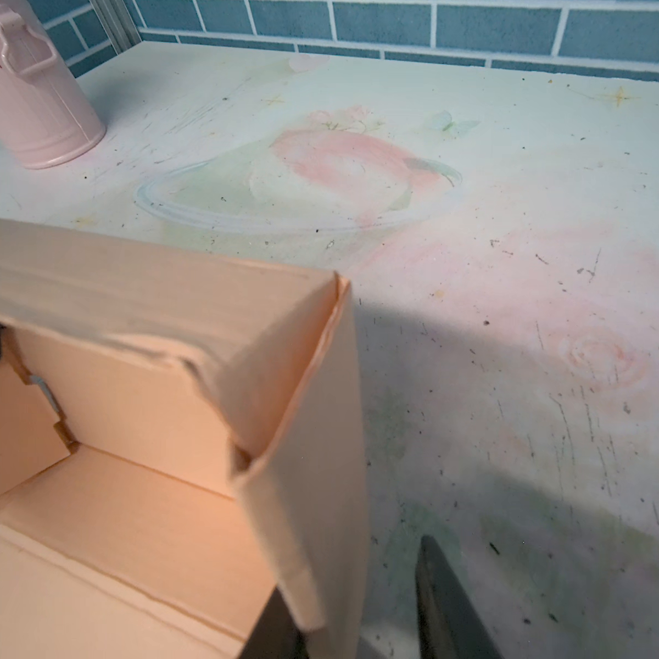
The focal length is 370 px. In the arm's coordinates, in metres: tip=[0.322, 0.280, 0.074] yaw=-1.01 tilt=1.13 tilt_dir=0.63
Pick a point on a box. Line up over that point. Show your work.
Box: pixel (172, 495)
Where the gripper would land: (381, 588)
Gap right in the image ≈ -0.092 m
Gap up in the image ≈ 0.032 m
Image right, in the arm's axes = (cos(yaw), sin(yaw)) = (cos(-1.01), sin(-1.01)) = (0.532, -0.847)
Image up, in the arm's axes = (-sin(yaw), cos(yaw)) = (0.847, 0.532)
Move = gap right · image right + gap up · image up = -0.092 · (0.532, -0.847) + 0.032 · (0.847, 0.532) = (-0.022, 0.095) m
Target = tip + move = (0.322, 0.280) + (-0.022, 0.095) = (0.300, 0.375) m
Distance to move = √((-0.022)² + 0.095²) = 0.098 m
Lined up to begin with (within 0.02 m)? 0.098 ≥ 0.02, so no
